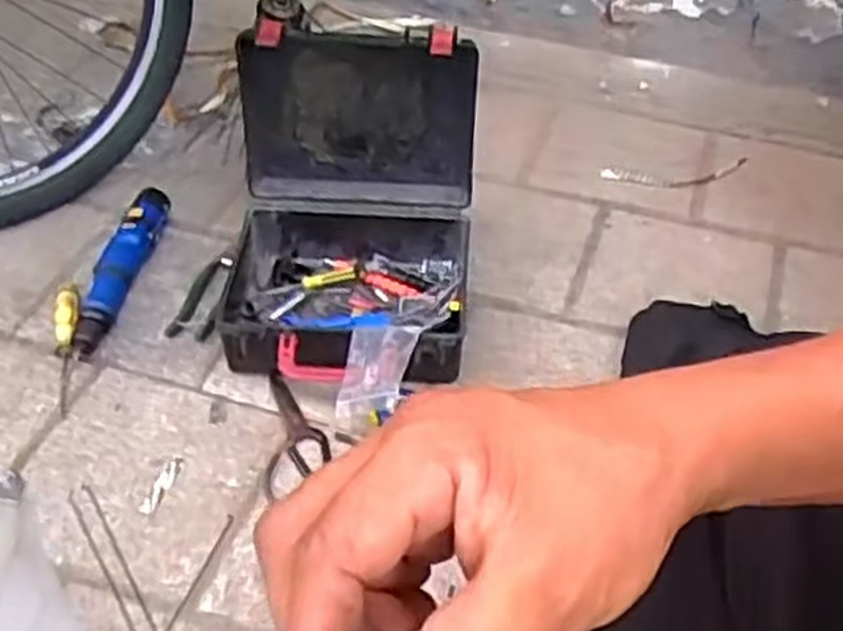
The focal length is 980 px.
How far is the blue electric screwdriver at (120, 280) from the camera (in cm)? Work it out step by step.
Edges: (160, 189), (74, 350)
True size across the line of sight ~ 22.8 cm
Size in pixels = sqrt((160 - 74)**2 + (350 - 189)**2) = 183 px
Depth = focal length * true size / size in pixels = 980 * 22.8 / 183 = 122.1 cm
